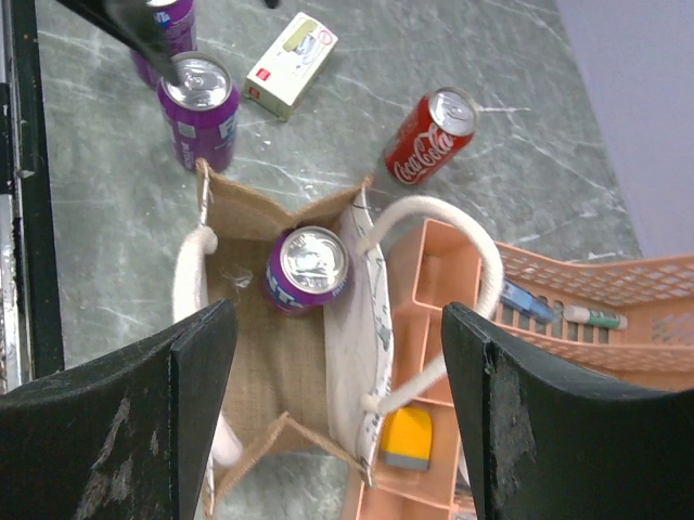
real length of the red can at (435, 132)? 11.8 cm
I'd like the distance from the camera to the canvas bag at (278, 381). 41.2 cm
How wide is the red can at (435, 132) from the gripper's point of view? 5.8 cm
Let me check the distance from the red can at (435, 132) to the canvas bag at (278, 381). 28.3 cm
